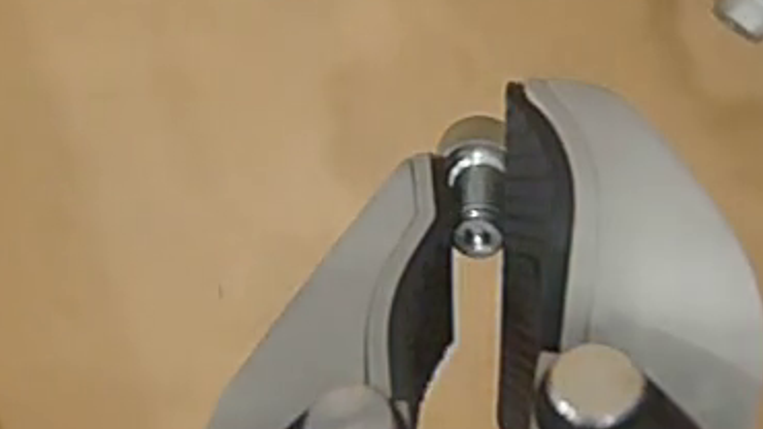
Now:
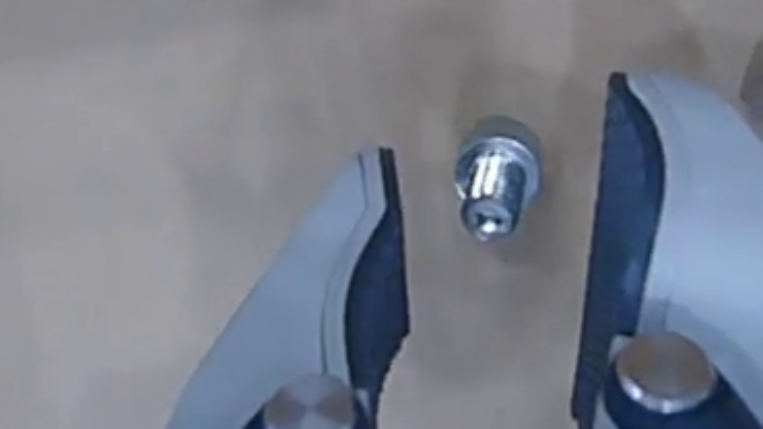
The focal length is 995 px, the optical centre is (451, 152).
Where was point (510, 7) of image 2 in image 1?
out of view
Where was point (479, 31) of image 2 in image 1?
out of view
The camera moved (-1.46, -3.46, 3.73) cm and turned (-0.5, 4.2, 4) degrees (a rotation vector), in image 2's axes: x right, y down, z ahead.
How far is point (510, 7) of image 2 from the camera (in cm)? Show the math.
Match in image 1: out of view, so can't triangulate
Depth by eye ≈ 13.8 cm
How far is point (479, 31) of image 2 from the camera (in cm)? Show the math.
Match in image 1: out of view, so can't triangulate
Depth by eye ≈ 14.0 cm
